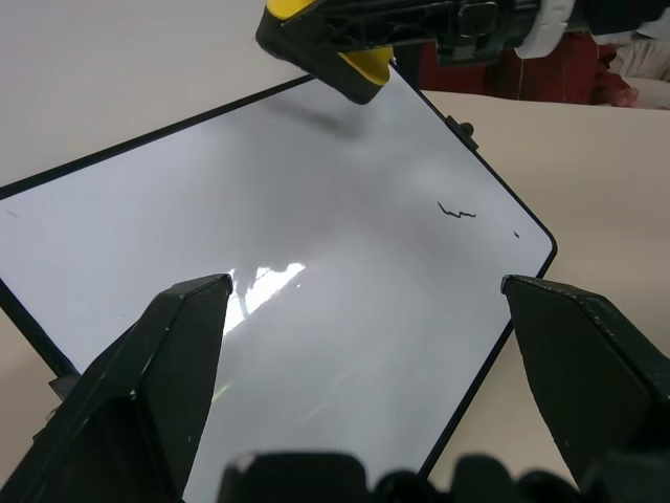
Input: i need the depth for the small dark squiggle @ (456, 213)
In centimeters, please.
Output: 27.5
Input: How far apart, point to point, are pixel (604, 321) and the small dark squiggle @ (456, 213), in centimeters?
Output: 21.0
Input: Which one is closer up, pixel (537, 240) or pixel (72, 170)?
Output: pixel (72, 170)
